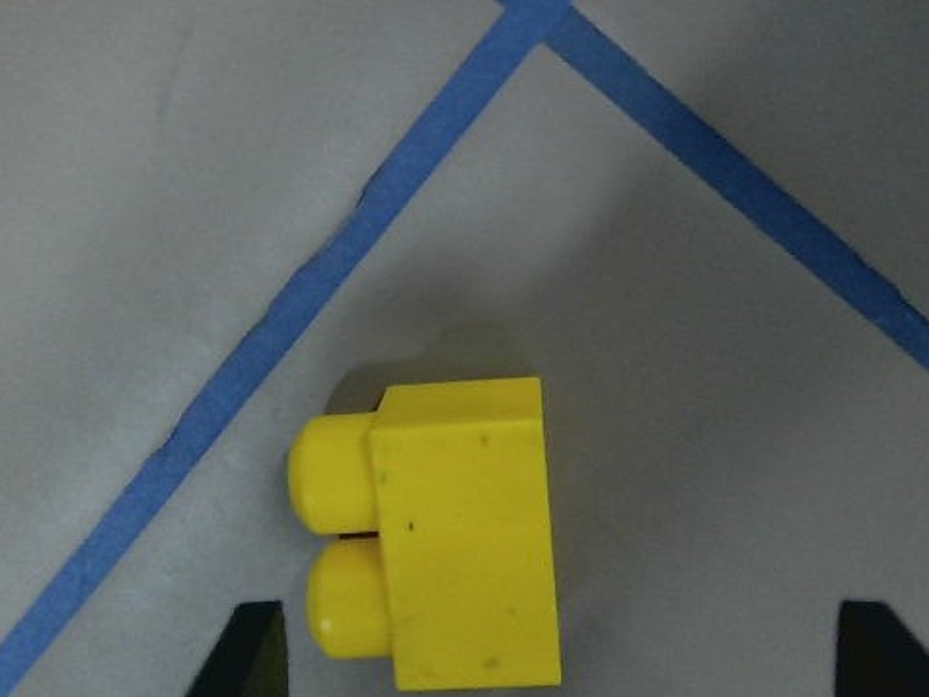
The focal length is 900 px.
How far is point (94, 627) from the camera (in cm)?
23.2
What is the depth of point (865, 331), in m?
0.212
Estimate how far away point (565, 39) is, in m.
0.199
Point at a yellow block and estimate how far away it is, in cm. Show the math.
Pixel: (456, 511)
Endpoints: (411, 385), (434, 688)
Size in the image = sqrt((434 - 411)**2 + (688 - 385)**2) = 304 px
Physical size ~ 6.6 cm
Depth = focal length * physical size / size in the image = 900 * 6.6 / 304 = 19.5 cm
